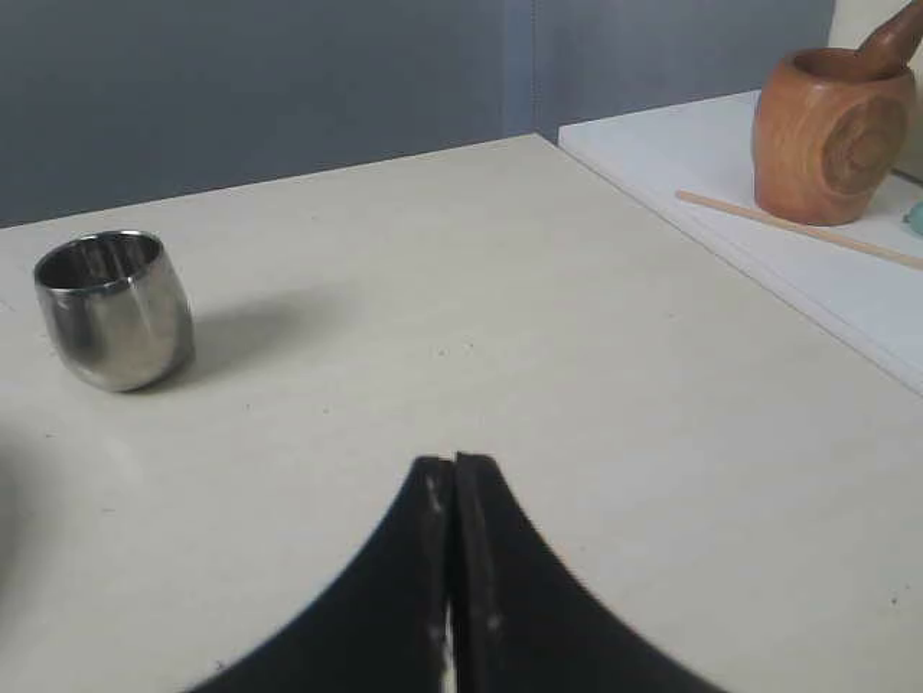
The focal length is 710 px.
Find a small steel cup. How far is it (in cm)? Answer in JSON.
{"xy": [116, 311], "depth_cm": 38.2}
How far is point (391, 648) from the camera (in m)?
0.065
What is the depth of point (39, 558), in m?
0.324
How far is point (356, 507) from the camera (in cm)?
34.0
